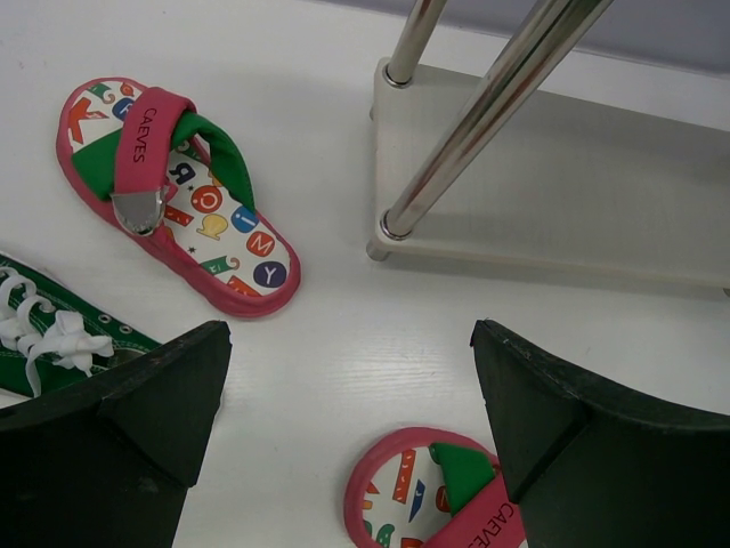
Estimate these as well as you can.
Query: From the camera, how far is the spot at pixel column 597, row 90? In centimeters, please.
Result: Depth: 60 cm.
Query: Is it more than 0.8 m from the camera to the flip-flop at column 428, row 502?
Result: nope
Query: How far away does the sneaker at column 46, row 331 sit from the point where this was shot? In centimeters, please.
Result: Looks like 29 cm.
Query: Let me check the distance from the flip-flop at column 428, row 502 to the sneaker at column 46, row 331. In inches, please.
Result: Just about 12 in.
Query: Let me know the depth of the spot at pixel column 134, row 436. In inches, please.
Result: Somewhere near 4 in.
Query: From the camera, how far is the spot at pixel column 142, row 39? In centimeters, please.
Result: Somewhere near 45 cm.
